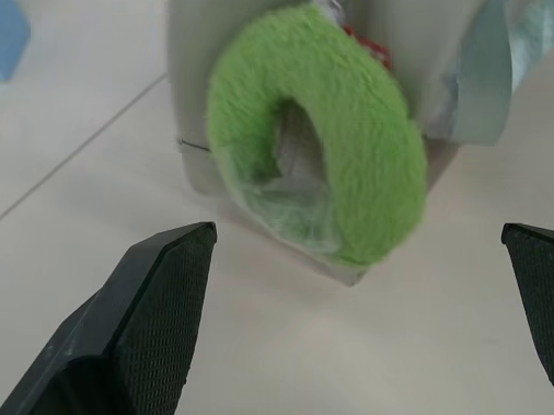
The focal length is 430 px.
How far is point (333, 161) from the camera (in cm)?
10.1
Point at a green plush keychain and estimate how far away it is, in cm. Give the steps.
Location: (293, 55)
Opposite edges: (246, 27), (386, 255)
Size in the image = sqrt((386 - 246)**2 + (255 - 27)**2) = 268 px
True size ~ 6.5 cm
Depth = focal length * true size / size in the image = 430 * 6.5 / 268 = 10.4 cm
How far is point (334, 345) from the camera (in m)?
0.20
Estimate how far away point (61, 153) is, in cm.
25.6
